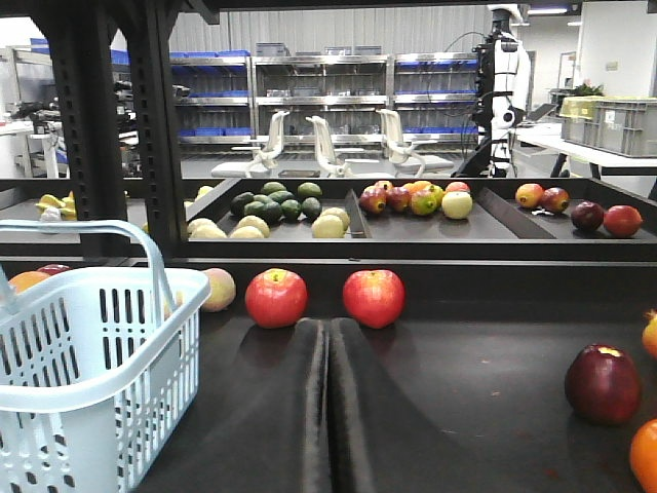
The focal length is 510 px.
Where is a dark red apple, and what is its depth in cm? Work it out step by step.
Location: (603, 382)
Edge pixels: (603, 344), (603, 423)
Apparent size = 423 − 344 = 79 px
Physical size ≈ 8.5 cm
Depth = focal length × physical size ÷ apparent size = 510 × 8.5 ÷ 79 = 54.9 cm
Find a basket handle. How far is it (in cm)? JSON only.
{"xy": [115, 226], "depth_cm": 47.1}
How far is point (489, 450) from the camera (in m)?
0.537
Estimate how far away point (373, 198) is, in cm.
146.9
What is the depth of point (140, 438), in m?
0.478
